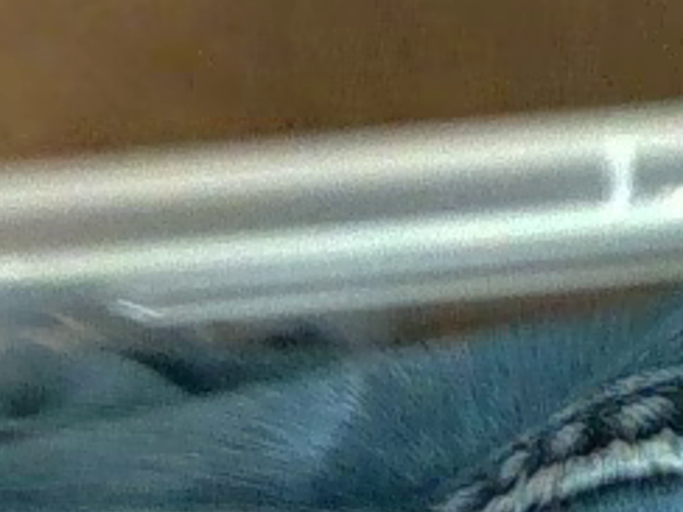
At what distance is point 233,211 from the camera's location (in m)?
0.221

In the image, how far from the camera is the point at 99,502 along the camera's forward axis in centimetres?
20.9

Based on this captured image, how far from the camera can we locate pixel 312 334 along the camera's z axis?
0.703 feet

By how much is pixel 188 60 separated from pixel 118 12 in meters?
0.020

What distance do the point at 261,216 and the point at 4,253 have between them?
6.1 centimetres

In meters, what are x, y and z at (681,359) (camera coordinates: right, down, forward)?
(0.081, 0.025, 0.210)

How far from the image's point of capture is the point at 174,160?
0.224m

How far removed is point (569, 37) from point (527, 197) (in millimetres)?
40

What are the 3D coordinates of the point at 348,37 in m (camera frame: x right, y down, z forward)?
(0.002, -0.051, 0.224)

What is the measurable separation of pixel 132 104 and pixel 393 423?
97 millimetres

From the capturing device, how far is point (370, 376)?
0.211m

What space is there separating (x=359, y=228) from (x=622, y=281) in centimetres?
6.4

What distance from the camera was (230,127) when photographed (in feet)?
0.735

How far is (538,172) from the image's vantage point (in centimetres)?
21.7

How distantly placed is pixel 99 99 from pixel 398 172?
0.239ft

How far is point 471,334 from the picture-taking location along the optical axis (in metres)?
0.213

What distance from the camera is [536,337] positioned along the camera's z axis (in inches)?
8.34

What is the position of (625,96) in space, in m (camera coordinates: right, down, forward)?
(0.069, -0.038, 0.219)
